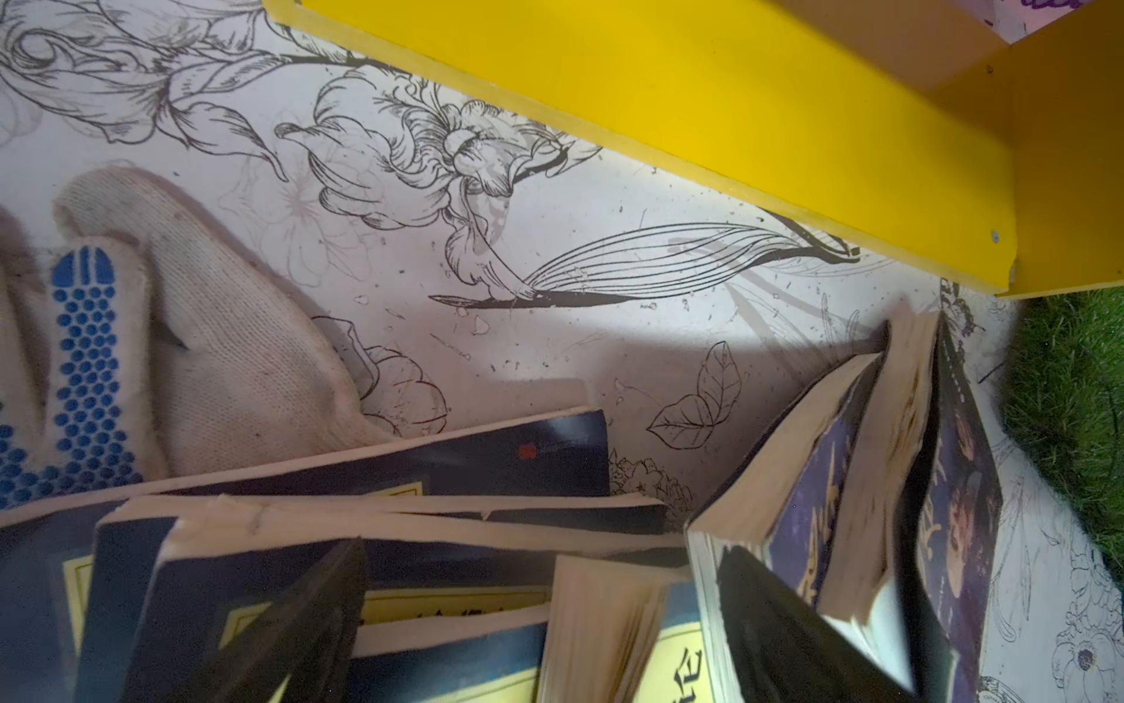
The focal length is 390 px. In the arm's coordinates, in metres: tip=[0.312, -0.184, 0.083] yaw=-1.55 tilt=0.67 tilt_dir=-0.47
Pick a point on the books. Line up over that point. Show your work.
Books: at (463, 456)
Spot straight below the gripper: (497, 526)
Offset right in the image ≈ -0.008 m
Offset up in the image ≈ 0.018 m
Image right, in the arm's axes = (cos(yaw), sin(yaw)) = (cos(-1.55), sin(-1.55)) = (0.021, -1.000)
Image up, in the arm's axes = (-sin(yaw), cos(yaw)) = (1.000, 0.021)
Move = offset right × image right + offset up × image up = -0.008 × (0.021, -1.000) + 0.018 × (1.000, 0.021) = (0.018, 0.008) m
Goal = tip + move = (0.312, -0.184) + (0.018, 0.008) = (0.330, -0.176) m
Distance to move = √(0.018² + 0.008²) = 0.01970 m
Lined up before moving (within 0.02 m)? 0.01970 < 0.02, so yes
